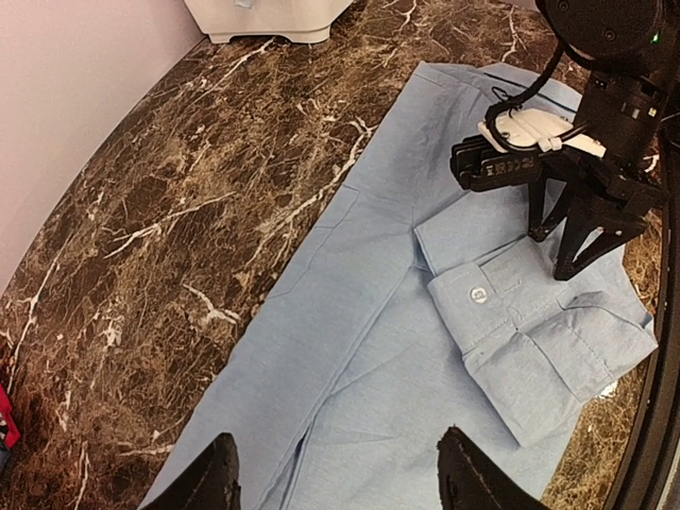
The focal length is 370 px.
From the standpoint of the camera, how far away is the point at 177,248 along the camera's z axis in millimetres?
342

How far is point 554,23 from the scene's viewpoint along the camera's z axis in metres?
0.123

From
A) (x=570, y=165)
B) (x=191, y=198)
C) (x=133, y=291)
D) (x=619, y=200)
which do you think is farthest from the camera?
(x=191, y=198)

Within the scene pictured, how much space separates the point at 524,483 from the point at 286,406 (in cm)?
18.4

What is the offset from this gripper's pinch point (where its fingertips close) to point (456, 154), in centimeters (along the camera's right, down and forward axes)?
(6.9, -11.2, 10.2)

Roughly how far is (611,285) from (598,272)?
0.017 m

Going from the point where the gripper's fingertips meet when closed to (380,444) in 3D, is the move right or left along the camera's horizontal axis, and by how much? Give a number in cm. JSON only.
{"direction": "right", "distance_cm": 3.2}

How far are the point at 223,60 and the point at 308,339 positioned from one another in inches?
17.60

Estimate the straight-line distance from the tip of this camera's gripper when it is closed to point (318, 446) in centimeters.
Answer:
16.3

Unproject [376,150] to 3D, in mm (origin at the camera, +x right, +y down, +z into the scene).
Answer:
(45, -103, 344)

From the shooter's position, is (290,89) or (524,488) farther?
(290,89)

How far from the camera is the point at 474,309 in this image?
0.245 metres

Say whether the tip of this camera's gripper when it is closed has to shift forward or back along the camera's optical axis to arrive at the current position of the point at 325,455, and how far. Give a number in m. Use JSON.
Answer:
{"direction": "forward", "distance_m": 0.138}

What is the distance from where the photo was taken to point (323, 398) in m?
0.245

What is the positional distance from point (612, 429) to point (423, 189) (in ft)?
0.860

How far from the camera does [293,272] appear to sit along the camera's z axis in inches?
11.66

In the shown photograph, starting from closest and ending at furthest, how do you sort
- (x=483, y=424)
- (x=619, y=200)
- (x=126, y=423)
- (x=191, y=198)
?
1. (x=619, y=200)
2. (x=483, y=424)
3. (x=126, y=423)
4. (x=191, y=198)

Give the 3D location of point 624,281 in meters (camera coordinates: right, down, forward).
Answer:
(0.251, 0.021, 0.241)

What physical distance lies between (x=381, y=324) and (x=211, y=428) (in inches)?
6.05

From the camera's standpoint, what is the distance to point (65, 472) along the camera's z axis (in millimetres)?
255

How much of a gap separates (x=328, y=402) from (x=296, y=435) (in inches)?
1.31

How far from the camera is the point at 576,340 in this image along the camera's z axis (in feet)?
0.646

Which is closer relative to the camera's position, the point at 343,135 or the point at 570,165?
the point at 570,165

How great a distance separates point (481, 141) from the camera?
192mm

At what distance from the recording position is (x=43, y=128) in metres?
0.381

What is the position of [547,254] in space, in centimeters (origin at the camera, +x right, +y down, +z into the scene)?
(17.5, -0.1, 25.9)

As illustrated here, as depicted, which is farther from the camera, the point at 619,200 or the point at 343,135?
the point at 343,135
